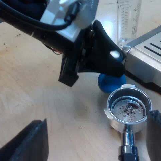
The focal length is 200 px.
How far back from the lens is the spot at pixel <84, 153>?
Approx. 29.3 centimetres
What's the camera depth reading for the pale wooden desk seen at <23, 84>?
Approx. 41.4 centimetres
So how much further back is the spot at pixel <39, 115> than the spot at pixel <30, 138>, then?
Approx. 26.2 centimetres
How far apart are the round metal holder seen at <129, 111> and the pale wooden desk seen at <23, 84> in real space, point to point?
Approx. 22.5 centimetres
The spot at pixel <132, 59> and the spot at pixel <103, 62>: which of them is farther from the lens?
The spot at pixel <132, 59>
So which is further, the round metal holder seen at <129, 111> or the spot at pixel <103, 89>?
The spot at pixel <103, 89>
